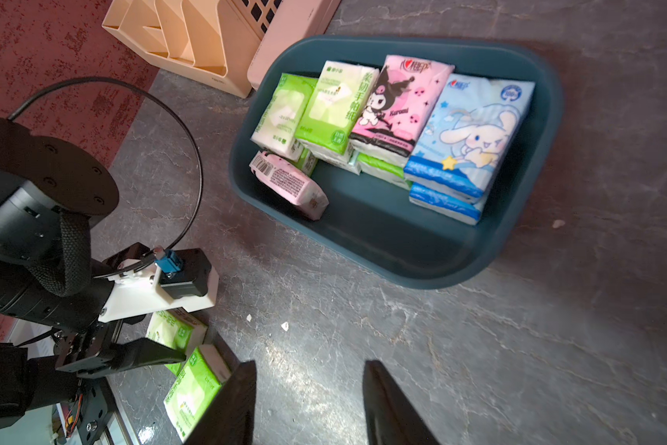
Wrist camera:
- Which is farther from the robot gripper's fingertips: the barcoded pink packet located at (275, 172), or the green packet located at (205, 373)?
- The green packet.
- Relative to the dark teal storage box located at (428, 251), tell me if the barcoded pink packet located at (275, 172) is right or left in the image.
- Left.
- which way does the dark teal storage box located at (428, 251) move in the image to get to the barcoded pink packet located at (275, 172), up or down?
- Up.
